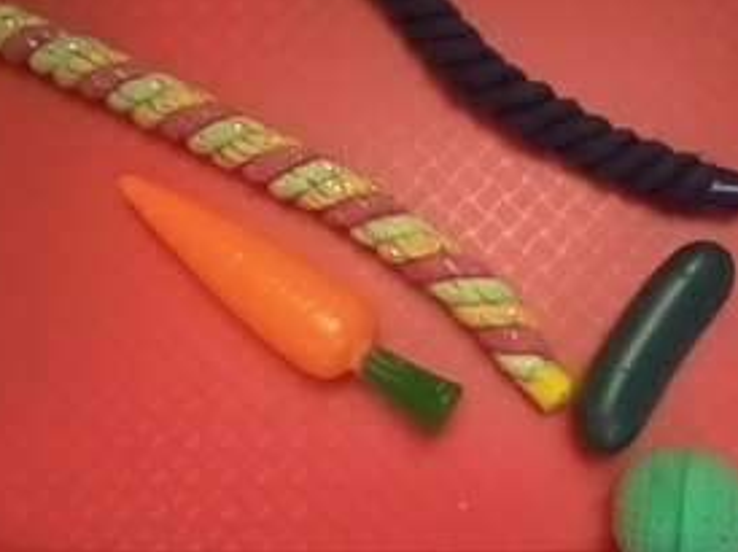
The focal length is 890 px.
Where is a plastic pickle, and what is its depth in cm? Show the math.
Pixel: (653, 346)
Endpoints: (585, 442), (715, 244)
Span in pixels = sqrt((715 - 585)**2 + (442 - 244)**2) = 237 px
Physical span ~ 7.1 cm
Depth = focal length * physical span / span in pixels = 890 * 7.1 / 237 = 26.7 cm
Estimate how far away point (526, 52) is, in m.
0.283
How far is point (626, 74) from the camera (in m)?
0.283
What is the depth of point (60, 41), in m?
0.271
